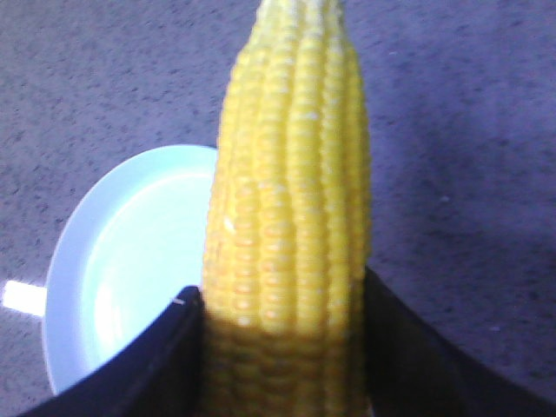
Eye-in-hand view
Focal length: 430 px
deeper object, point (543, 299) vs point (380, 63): point (380, 63)
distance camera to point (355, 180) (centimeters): 10
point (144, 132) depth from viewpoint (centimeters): 29
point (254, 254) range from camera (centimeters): 9
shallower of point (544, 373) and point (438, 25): point (544, 373)
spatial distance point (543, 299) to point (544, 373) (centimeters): 3
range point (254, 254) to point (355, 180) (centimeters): 3
